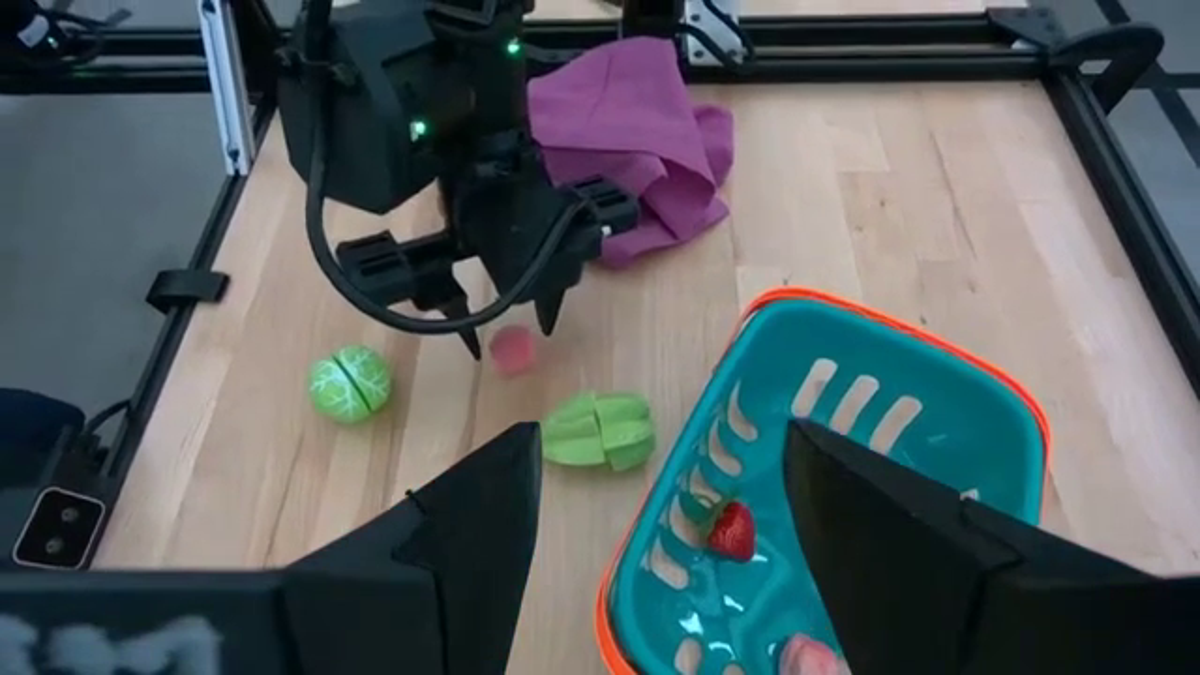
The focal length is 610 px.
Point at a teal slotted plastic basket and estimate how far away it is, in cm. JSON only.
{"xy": [927, 419], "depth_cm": 36.0}
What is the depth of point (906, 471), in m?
0.081
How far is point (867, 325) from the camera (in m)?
0.339
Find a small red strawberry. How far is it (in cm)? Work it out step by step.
Pixel: (732, 533)
Edges: (727, 556), (740, 503)
Apparent size = √((740 − 727)² + (556 − 503)²) = 55 px
Real size ≈ 3.1 cm
Depth = focal length × real size / apparent size = 610 × 3.1 / 55 = 34.4 cm
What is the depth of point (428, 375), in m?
0.432
